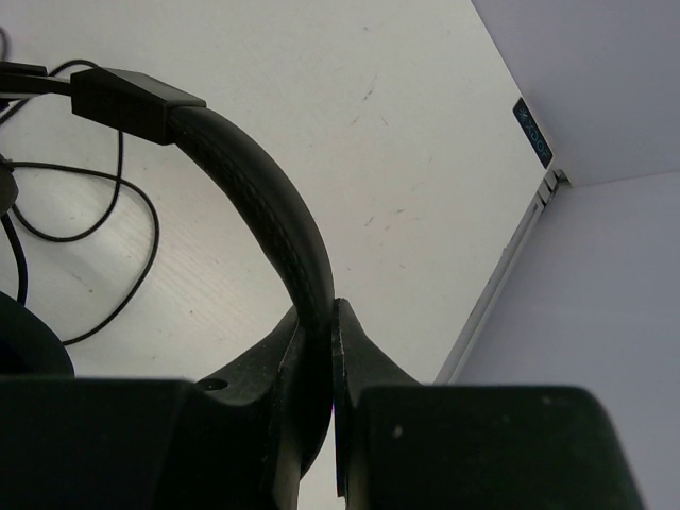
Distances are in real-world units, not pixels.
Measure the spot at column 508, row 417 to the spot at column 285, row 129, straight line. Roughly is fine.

Approximately 38 cm

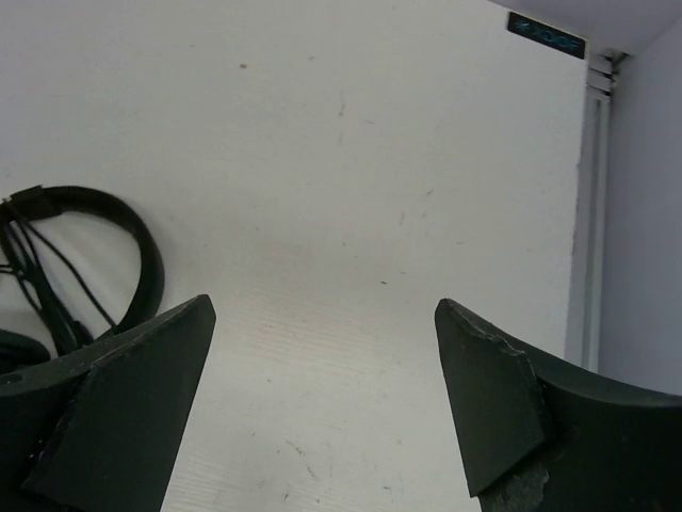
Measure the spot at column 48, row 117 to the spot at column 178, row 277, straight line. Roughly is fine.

Approximately 20 cm

